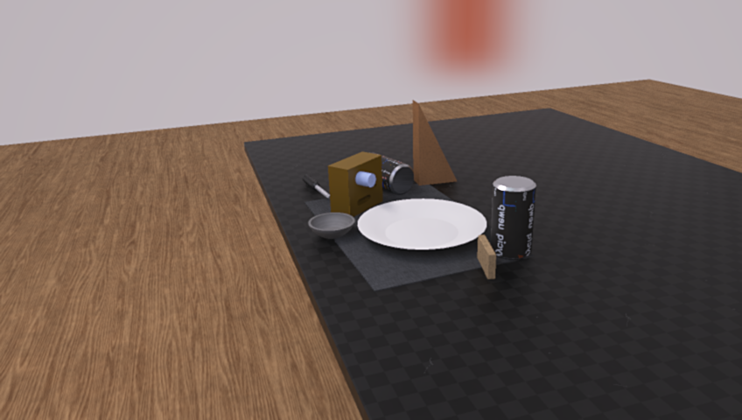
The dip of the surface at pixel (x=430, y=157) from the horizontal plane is 90°.
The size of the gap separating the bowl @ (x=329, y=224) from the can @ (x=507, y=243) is 9 in.
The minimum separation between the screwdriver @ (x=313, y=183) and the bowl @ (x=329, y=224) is 5 in.
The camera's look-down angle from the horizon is 22°.
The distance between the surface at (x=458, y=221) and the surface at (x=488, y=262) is 8 in.
